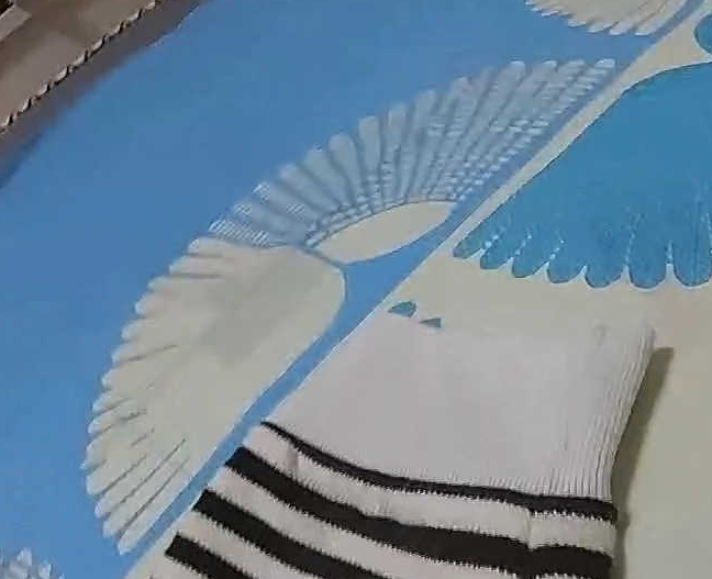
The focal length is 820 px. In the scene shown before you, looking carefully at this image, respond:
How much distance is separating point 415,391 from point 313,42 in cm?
35.7

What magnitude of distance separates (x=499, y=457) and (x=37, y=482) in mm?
207

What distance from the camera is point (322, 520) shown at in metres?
0.19

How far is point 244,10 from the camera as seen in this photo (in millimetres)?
706

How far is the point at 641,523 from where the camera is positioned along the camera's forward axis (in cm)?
15.2

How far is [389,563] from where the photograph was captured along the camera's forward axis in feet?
0.57

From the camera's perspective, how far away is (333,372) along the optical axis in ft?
0.76

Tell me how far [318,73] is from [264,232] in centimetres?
15.5

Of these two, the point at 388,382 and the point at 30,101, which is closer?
the point at 388,382

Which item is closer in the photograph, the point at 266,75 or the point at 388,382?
the point at 388,382

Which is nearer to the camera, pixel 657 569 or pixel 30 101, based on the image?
pixel 657 569

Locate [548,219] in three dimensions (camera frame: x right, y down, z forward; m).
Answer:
(0.057, -0.022, 0.243)

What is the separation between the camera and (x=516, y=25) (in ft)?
1.21

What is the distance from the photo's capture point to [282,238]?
0.33 m

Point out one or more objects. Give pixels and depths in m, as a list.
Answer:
- white cuff (503, 412): 0.188 m

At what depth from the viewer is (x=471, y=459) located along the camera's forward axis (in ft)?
0.60

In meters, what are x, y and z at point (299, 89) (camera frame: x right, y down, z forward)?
(-0.034, -0.112, 0.453)

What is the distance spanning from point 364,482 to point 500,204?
0.361ft
